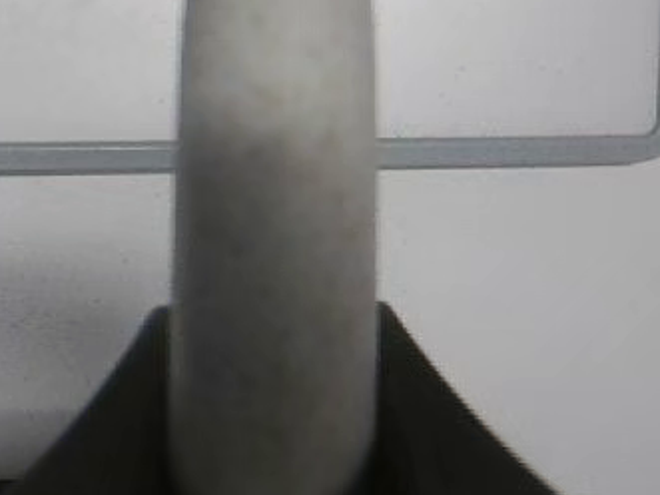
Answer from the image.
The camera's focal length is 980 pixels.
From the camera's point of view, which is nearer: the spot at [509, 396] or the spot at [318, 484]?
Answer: the spot at [318, 484]
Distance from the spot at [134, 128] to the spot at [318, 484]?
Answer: 7.3 in
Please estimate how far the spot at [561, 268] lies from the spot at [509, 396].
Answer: 1.6 in
